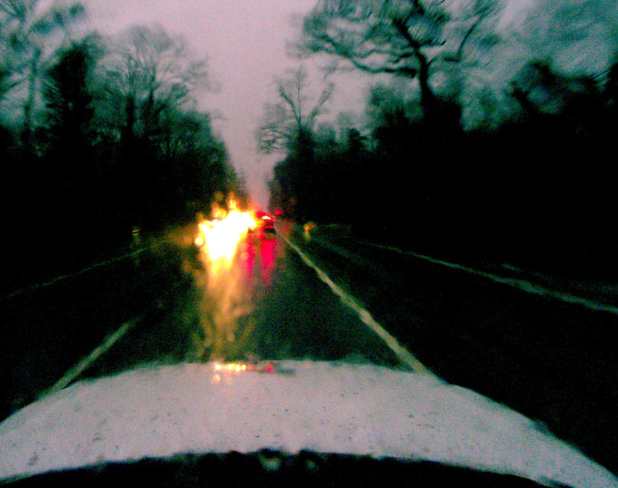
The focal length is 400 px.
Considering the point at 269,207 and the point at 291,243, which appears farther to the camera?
the point at 269,207

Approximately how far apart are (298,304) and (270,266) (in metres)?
16.5

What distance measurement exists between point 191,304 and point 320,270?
4.37 meters

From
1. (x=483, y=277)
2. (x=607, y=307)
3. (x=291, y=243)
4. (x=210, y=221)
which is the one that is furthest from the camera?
(x=210, y=221)

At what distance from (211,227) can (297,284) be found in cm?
3186

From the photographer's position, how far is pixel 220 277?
906cm

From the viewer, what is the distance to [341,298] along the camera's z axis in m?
7.40

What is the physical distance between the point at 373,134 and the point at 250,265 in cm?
1986

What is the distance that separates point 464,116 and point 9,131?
27.3 m

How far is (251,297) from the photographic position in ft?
22.9

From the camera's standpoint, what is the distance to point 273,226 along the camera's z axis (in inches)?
908

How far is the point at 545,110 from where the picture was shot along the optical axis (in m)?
26.1

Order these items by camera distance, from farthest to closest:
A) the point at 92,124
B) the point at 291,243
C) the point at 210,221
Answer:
1. the point at 210,221
2. the point at 92,124
3. the point at 291,243

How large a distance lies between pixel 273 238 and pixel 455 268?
13.2 m

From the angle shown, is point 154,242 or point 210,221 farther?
point 210,221

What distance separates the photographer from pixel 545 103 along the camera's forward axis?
2582 cm

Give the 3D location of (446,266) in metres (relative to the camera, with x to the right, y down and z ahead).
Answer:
(3.69, 0.57, 11.66)

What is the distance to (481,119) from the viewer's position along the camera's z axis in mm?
31593

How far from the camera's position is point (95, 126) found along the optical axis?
2832 cm

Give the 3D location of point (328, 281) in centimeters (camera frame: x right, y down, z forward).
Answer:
(39, 79, 889)

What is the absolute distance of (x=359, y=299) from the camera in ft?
23.0

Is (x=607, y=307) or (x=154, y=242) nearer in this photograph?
(x=607, y=307)

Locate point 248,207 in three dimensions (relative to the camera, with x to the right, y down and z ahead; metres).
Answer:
(-3.53, -2.05, 22.86)
